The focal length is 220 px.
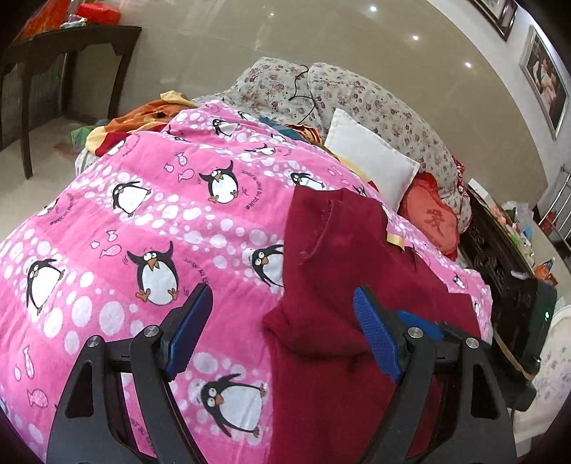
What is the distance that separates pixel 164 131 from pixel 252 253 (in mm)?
294

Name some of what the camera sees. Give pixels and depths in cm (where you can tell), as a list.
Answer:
- dark side table [71,46]
- white pillow [371,157]: 70.6 cm
- dark red garment [339,271]: 20.5 cm
- pink penguin-print blanket [143,221]: 18.8 cm
- floral quilt [357,96]: 71.8 cm
- red cushion [432,218]: 77.5 cm

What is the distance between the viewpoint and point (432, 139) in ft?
2.53

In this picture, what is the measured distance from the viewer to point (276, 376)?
15.3 cm

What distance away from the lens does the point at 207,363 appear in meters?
0.13

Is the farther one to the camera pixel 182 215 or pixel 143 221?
pixel 182 215

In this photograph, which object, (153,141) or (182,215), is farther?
(153,141)

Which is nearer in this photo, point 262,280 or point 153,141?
point 262,280

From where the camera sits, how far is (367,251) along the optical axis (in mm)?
224

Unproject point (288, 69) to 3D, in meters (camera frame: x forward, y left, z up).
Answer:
(0.695, -0.025, 0.648)

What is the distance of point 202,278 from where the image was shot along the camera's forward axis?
17.2cm

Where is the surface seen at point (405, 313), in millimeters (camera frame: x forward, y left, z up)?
(189, -125, -82)

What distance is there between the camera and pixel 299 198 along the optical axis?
239mm

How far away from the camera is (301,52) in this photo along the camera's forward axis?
0.82 m

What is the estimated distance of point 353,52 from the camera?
30.42 inches

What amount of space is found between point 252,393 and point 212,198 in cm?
19.4

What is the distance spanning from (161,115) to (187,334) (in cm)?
55.4

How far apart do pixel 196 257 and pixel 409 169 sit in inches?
34.30
